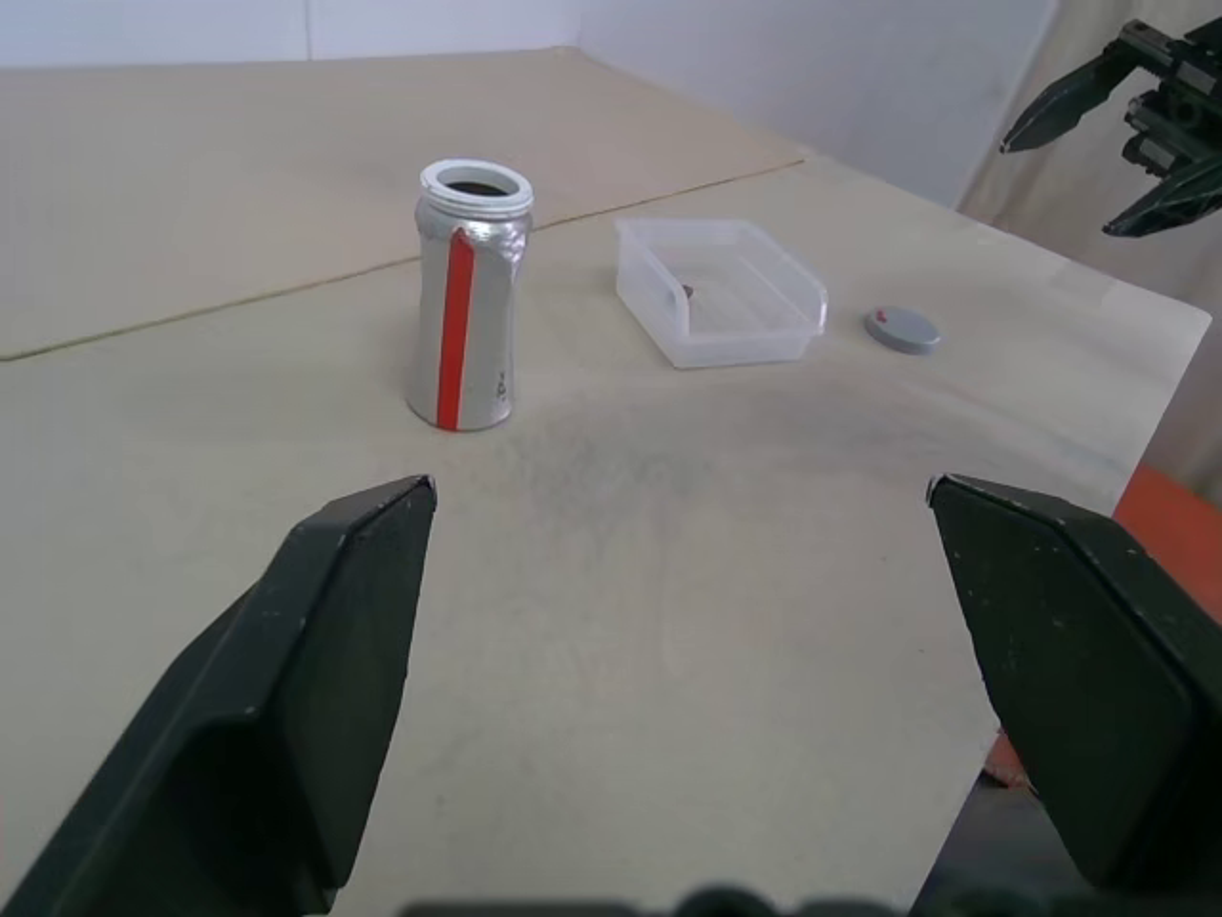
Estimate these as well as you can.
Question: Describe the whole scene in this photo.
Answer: A pale tabletop holds a few small items, including a silver cylinder with a red stripe and a translucent open container. Dark gripper fingers reach in from the lower left and right, and another dark gripper is visible at the upper right. Behind the table are pale walls and a light curtain-like surface.

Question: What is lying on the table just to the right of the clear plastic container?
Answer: A flat, round grey lid

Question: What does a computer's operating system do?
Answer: It manages the computer's hardware and lets other programs run on it.

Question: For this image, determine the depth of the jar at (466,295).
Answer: 30.3 centimetres

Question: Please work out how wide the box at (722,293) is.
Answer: 12.2 centimetres

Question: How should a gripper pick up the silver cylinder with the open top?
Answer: Grip its sides gently, keeping it upright

